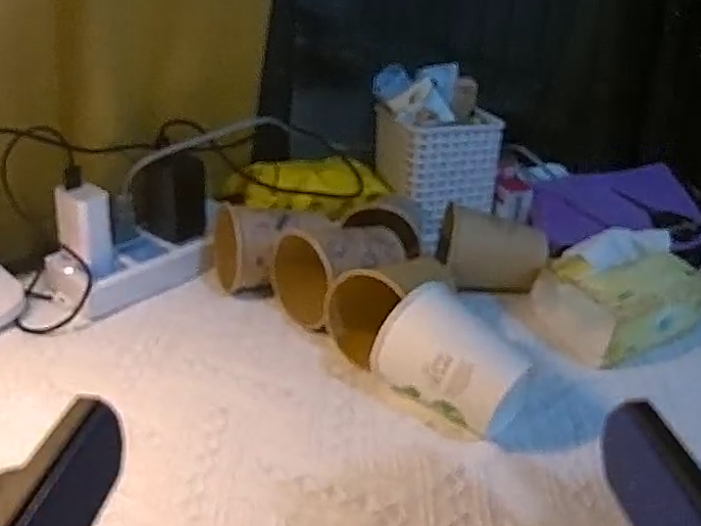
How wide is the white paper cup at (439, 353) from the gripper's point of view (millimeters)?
61 millimeters.
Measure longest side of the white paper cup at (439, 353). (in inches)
3.6 inches.
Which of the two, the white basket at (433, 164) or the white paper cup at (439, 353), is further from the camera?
The white basket.
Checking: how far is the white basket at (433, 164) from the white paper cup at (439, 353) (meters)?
0.259 meters.
